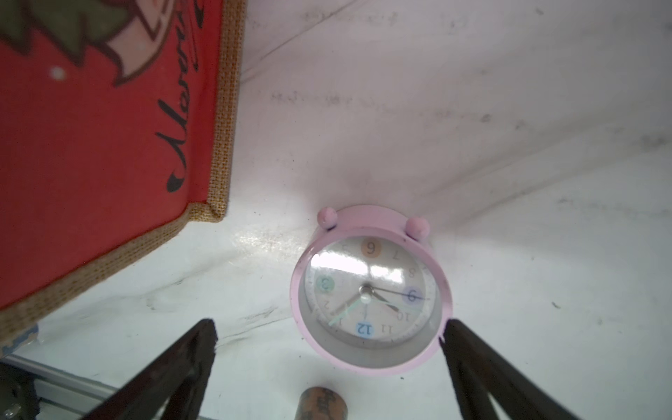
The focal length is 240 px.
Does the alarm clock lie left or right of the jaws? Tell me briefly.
Should be right.

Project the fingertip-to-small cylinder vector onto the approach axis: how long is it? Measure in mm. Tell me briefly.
31 mm in the pointing direction.

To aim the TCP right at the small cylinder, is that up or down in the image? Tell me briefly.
In the picture, down.

